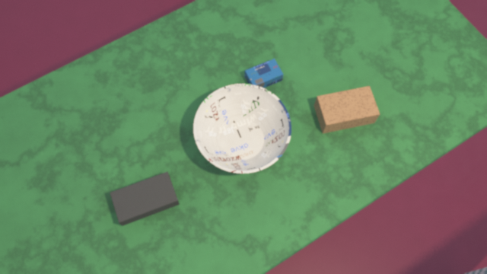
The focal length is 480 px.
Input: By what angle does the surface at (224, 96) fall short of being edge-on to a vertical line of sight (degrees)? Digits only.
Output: 30
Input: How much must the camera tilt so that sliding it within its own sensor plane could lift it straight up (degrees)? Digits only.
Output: 67
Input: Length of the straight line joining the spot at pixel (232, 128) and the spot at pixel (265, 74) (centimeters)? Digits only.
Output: 12.1
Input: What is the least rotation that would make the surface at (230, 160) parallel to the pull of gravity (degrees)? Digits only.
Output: 41
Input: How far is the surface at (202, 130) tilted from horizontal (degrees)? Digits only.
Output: 56
